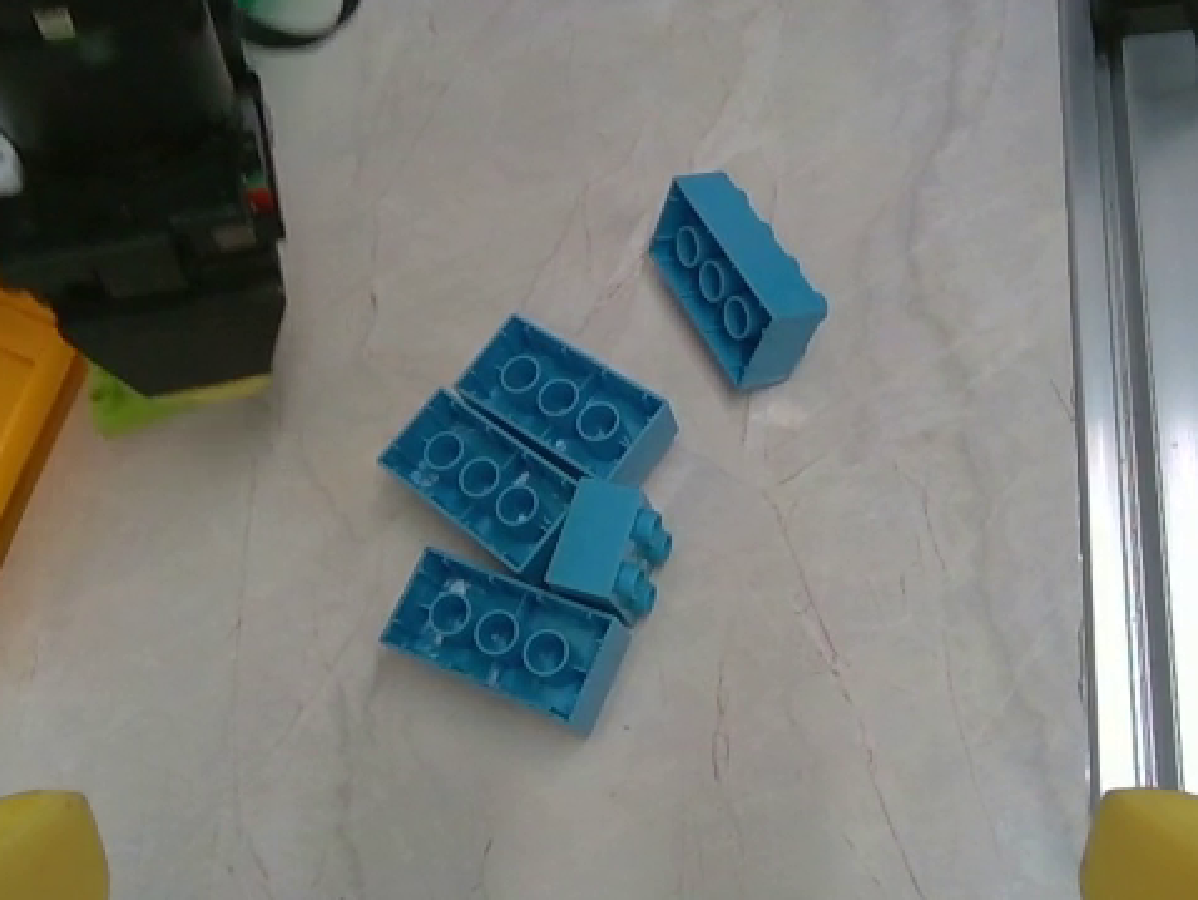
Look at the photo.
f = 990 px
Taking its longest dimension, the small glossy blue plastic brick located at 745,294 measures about 6.8 centimeters.
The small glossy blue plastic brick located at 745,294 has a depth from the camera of 29.4 centimeters.
